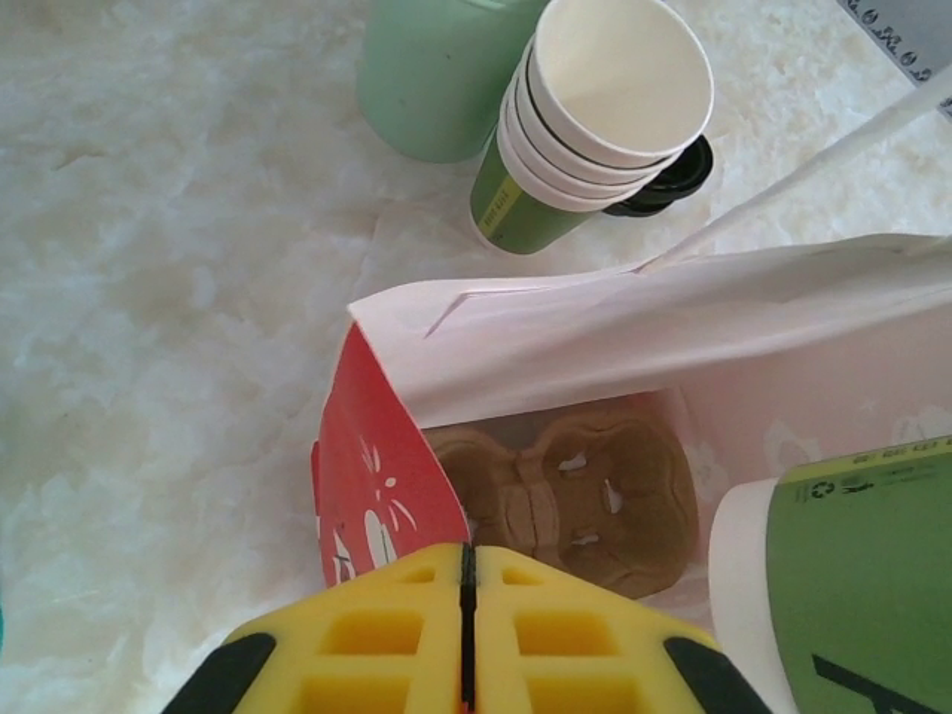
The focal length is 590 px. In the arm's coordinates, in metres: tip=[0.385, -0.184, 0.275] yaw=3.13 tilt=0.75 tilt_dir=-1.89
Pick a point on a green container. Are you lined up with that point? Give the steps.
Green container: at (439, 67)
Where the gripper would land if lowered vertically: (346, 531)
Offset right in the image ≈ 0.027 m
Offset up in the image ≈ 0.242 m
Image right, in the arm's axes = (cos(yaw), sin(yaw)) = (cos(3.13), sin(3.13)) = (-1.000, 0.012)
Image up, in the arm's axes = (-sin(yaw), cos(yaw)) = (-0.012, -1.000)
Move = offset right × image right + offset up × image up = 0.027 × (-1.000, 0.012) + 0.242 × (-0.012, -1.000) = (-0.030, -0.242) m
Goal = tip + move = (0.385, -0.184) + (-0.030, -0.242) = (0.355, -0.426) m
Length of the move = √((-0.030)² + (-0.242)²) = 0.244 m
Lined up (within 0.02 m)? 0.244 ≥ 0.02, so no
